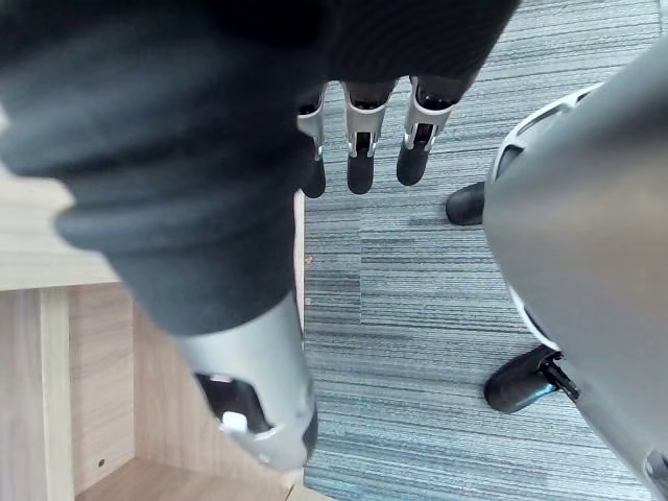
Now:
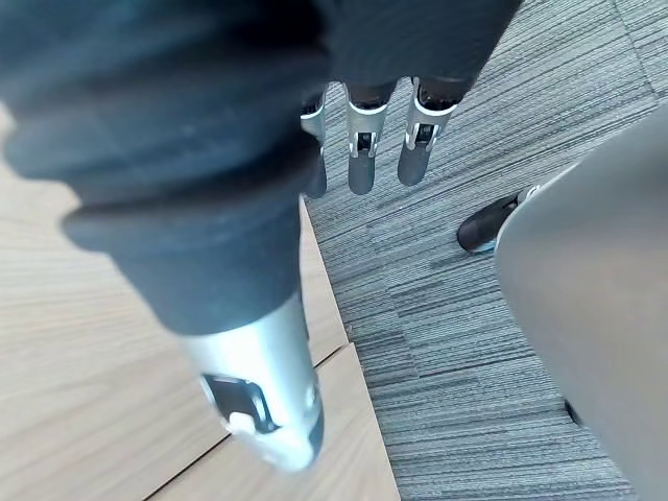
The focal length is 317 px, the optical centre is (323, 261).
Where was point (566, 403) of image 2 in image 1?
[487, 379]
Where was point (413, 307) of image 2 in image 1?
[378, 256]
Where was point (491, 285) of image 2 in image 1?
[457, 256]
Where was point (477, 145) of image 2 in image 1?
[494, 116]
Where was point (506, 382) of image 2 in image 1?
[439, 348]
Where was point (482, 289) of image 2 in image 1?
[448, 258]
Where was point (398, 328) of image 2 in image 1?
[356, 272]
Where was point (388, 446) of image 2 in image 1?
hidden
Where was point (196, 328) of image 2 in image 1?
on the gripper
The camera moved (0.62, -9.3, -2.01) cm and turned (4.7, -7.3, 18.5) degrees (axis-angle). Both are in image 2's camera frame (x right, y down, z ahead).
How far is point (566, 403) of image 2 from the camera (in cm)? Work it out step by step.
Same point in image 1: (487, 379)
Lens distortion: small
With the camera's turn undone = (487, 379) rotated by (-4.7, 7.3, -18.5) degrees = (586, 348)
Shift in y = 348 - 403 = -55 px
Pixels from centre = 348 - 261 = 87 px
Depth = (focal length * move down - pixels from centre * move ahead) / shift = (317 * (-9.3) - 87 * (-2.01)) / (-55) = (-2948.1 - (-174.87)) / (-55) = -2773.23 / (-55) = 50.4 cm
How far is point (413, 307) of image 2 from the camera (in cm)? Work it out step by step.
Same point in image 1: (378, 256)
Lens distortion: small
With the camera's turn undone = (378, 256) rotated by (-4.7, 7.3, -18.5) degrees = (420, 258)
Shift in y = 258 - 307 = -49 px
Pixels from centre = 258 - 261 = -3 px
Depth = (focal length * move down - pixels from centre * move ahead) / shift = (317 * (-9.3) - (-3) * (-2.01)) / (-49) = (-2948.1 - 6.03) / (-49) = -2954.13 / (-49) = 60.3 cm
